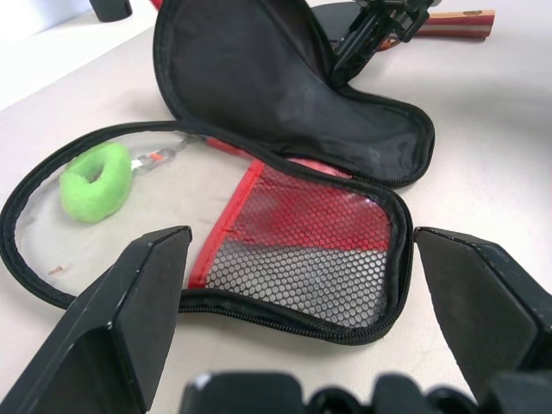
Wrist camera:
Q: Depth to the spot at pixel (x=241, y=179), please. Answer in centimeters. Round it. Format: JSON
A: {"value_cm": 25}
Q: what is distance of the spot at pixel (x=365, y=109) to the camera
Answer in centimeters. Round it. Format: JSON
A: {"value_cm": 30}
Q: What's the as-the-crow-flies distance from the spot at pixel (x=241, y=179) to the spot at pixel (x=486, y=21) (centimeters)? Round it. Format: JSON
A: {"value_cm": 35}
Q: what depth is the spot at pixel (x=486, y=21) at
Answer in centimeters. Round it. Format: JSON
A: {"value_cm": 38}
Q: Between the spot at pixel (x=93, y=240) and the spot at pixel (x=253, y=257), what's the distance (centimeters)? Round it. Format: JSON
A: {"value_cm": 12}
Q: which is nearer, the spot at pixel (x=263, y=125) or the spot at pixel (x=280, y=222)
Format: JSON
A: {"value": "spot at pixel (x=280, y=222)"}
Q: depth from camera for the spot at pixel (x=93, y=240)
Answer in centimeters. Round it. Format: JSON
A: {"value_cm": 23}
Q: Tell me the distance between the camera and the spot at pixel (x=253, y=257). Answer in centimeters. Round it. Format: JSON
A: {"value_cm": 20}
